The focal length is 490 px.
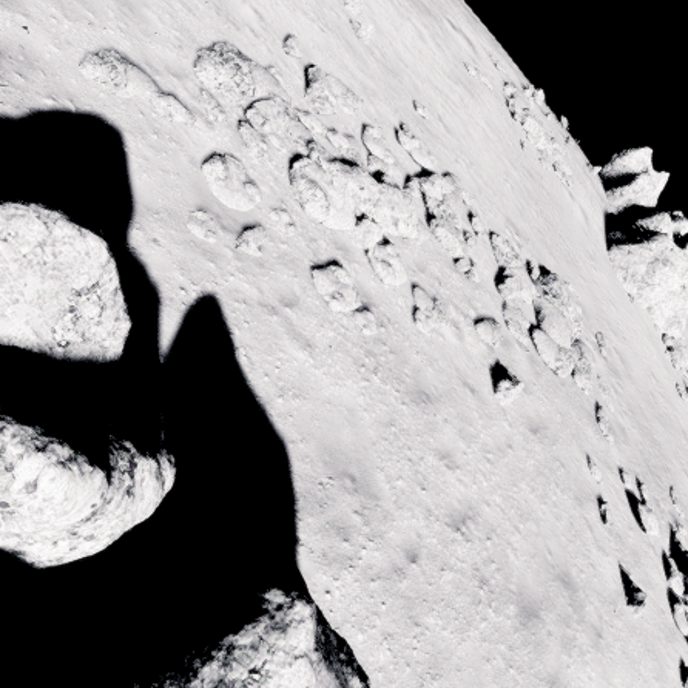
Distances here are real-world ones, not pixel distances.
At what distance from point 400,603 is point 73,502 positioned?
5.25 m

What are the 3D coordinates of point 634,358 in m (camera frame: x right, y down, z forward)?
(11.47, 0.66, 19.96)

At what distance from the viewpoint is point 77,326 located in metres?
3.22

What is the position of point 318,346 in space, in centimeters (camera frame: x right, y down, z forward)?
(-40, 6, 763)

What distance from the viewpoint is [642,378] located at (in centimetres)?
1972

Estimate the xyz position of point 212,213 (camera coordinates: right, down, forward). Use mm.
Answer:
(-1934, -1876, 7289)

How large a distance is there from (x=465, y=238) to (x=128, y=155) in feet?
28.6

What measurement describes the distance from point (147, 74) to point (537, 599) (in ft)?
35.6

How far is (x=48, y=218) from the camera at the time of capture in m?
2.99

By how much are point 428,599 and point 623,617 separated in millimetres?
7024

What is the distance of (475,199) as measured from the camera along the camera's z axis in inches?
582

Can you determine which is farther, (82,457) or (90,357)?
(90,357)

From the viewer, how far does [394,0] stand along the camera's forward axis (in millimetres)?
17448

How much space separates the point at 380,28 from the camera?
611 inches

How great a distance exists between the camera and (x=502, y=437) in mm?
10336

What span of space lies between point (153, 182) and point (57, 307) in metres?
4.26

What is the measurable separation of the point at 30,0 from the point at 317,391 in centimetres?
645

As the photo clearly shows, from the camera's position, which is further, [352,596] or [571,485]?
[571,485]

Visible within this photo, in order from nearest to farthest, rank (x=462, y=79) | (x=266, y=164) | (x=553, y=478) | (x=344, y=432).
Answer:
(x=344, y=432) < (x=266, y=164) < (x=553, y=478) < (x=462, y=79)

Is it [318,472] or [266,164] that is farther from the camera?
[266,164]

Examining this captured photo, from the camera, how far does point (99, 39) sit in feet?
23.9

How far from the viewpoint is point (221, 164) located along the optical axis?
24.9ft

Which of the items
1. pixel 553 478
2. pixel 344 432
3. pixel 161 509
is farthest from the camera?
pixel 553 478
